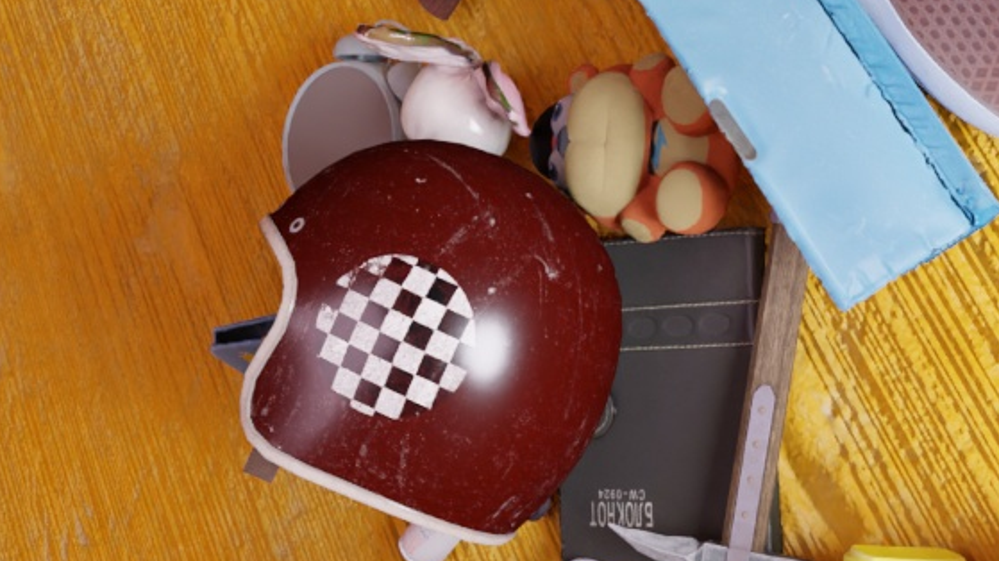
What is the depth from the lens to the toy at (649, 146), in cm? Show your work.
Edges: (573, 74), (719, 225)
True size parallel to the image plane ≈ 12.7 cm
Size in pixels = √((719 - 573)² + (225 - 74)²) = 210 px
Focal length ≈ 1640 px
Depth = focal length · true size / size in pixels = 1640 · 12.7 / 210 = 99.2 cm
